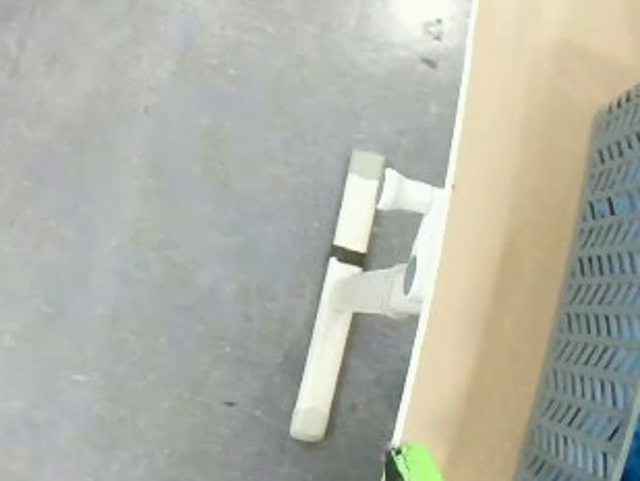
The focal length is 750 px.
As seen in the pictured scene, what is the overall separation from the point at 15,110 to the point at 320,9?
59.3cm

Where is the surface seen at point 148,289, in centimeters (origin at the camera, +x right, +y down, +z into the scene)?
(-29.9, 8.5, 128.1)

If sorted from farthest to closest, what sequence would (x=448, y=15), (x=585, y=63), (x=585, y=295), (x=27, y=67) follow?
1. (x=448, y=15)
2. (x=27, y=67)
3. (x=585, y=63)
4. (x=585, y=295)

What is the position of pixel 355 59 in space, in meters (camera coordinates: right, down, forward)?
(0.071, -0.334, 1.362)

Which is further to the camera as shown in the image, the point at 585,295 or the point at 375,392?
the point at 375,392

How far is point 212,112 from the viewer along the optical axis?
1316mm

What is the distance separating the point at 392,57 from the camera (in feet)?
4.506

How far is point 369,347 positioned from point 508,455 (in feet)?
2.893

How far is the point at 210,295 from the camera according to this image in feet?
4.252

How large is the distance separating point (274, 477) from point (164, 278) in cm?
40.7

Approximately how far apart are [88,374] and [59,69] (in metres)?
0.556

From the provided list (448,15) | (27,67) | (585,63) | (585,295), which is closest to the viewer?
(585,295)

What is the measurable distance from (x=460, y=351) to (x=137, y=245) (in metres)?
0.926

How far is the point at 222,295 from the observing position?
4.262 ft

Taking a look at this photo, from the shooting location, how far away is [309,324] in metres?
1.319

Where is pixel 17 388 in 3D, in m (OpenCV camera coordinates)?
(-0.532, 0.265, 1.237)

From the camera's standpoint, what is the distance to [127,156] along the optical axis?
128.9 centimetres

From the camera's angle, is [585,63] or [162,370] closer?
[585,63]

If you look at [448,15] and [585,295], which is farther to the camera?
[448,15]

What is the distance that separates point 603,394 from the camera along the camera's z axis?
369 millimetres

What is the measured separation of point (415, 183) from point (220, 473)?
0.612 m

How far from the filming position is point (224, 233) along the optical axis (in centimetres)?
130.6

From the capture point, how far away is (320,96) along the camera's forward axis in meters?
1.347
